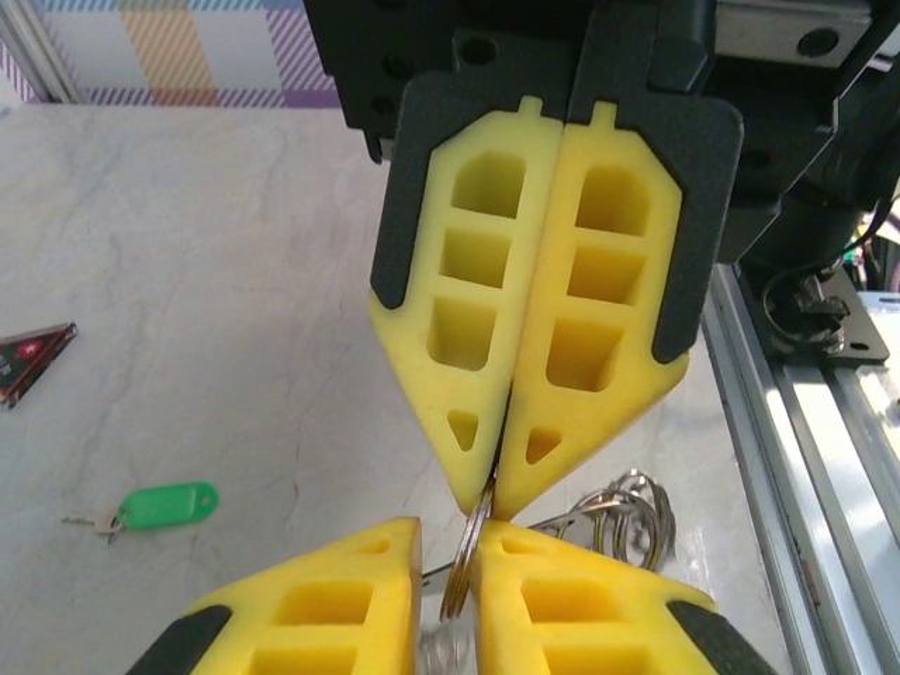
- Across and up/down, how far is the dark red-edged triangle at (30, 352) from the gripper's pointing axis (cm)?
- left: 27 centimetres and down: 9 centimetres
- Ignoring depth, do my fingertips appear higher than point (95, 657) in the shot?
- yes
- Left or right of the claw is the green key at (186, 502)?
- left
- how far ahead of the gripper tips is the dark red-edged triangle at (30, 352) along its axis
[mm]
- approx. 252 millimetres
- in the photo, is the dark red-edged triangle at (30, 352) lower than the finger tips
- no
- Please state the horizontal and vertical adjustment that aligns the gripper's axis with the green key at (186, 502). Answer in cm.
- left: 13 centimetres and down: 13 centimetres
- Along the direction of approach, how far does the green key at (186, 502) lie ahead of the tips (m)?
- approx. 0.15 metres
